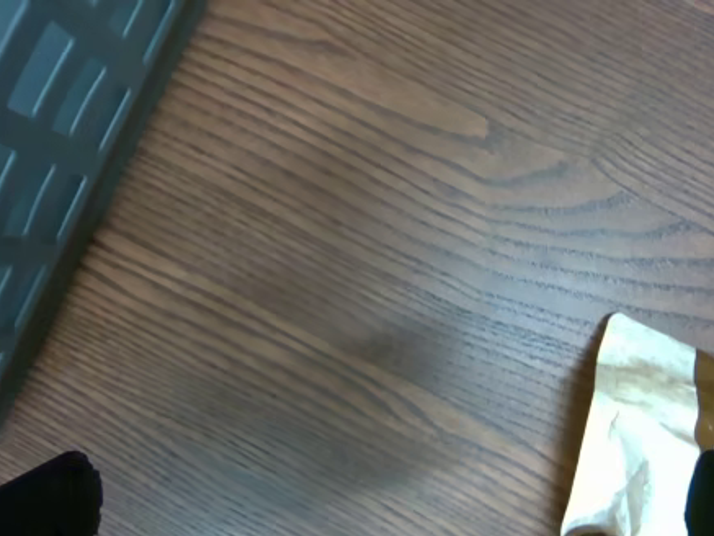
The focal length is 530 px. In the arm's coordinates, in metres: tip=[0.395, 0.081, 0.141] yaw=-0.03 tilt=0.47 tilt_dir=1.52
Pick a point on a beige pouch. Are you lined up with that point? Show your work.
Beige pouch: at (680, 406)
Spot straight below the gripper: (378, 374)
Error right in the image ≈ 0.129 m
Error up in the image ≈ -0.011 m
Image right, in the arm's axes = (cos(yaw), sin(yaw)) = (cos(-0.03), sin(-0.03)) = (1.000, -0.030)
Image up, in the arm's axes = (-sin(yaw), cos(yaw)) = (0.030, 1.000)
Move = error right * image right + error up * image up = 0.129 * (1.000, -0.030) + (-0.011) * (0.030, 1.000) = (0.129, -0.015) m
New position = tip + move = (0.395, 0.081) + (0.129, -0.015) = (0.524, 0.066) m
Distance to move = sqrt(0.129^2 + (-0.015)^2) = 0.130 m
Lined up (within 0.02 m)? 0.130 >= 0.02, so no
